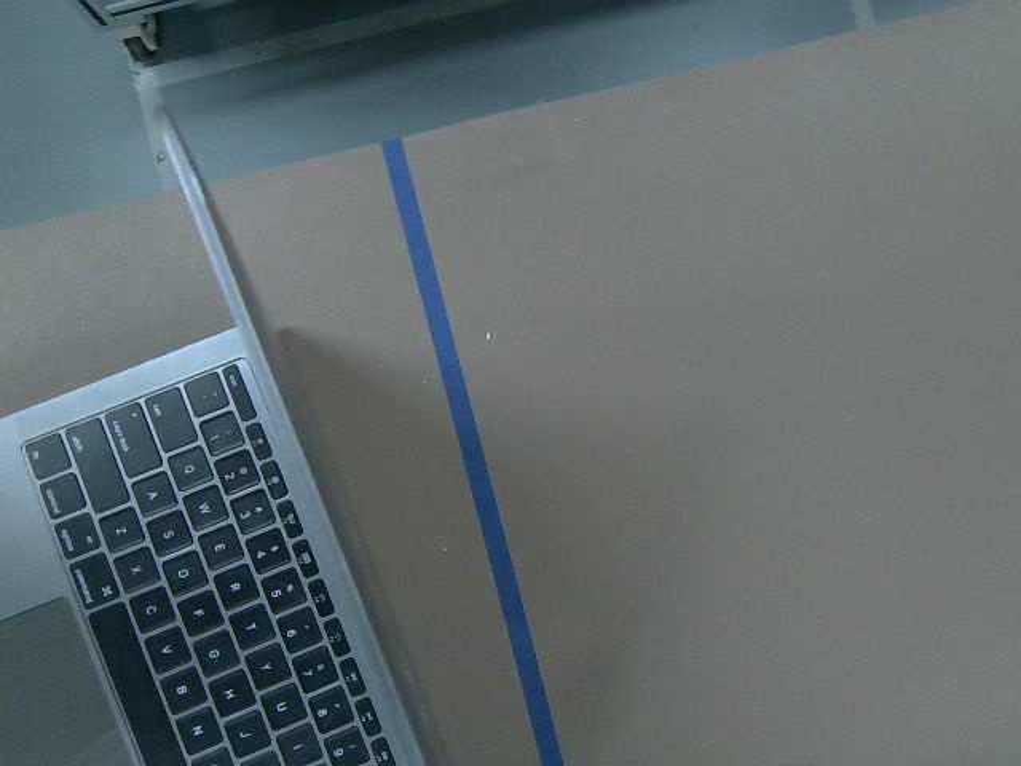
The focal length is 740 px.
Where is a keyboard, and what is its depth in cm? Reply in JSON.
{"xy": [211, 607], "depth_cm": 33.5}
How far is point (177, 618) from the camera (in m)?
0.33
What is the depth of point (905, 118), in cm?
37.6
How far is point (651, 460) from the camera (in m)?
0.36
